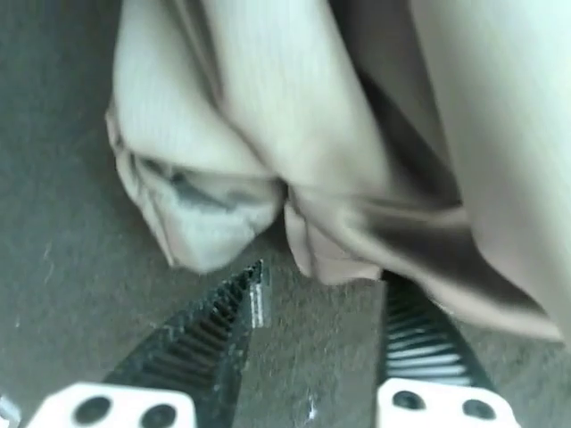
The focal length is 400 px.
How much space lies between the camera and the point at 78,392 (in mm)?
74

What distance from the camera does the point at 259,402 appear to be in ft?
0.522

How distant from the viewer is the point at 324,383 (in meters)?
0.156

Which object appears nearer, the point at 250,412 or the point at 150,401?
the point at 150,401

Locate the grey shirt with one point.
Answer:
[268, 117]

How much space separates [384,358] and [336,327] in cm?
5.9

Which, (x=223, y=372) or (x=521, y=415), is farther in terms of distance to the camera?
(x=521, y=415)

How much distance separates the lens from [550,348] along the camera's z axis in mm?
151

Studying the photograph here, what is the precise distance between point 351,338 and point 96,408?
3.75 inches

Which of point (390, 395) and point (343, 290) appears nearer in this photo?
point (390, 395)

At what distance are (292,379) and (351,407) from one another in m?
0.026

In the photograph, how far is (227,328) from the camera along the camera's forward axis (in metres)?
0.104

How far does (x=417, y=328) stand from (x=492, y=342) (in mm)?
72

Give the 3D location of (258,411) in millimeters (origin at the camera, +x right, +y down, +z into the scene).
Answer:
(-16, 78, 160)

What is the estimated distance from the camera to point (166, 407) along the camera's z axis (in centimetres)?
7.3

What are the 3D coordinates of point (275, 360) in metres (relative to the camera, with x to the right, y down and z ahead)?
(-0.009, 0.055, 0.152)

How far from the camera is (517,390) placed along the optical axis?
6.09 inches

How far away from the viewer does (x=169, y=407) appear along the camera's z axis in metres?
0.073
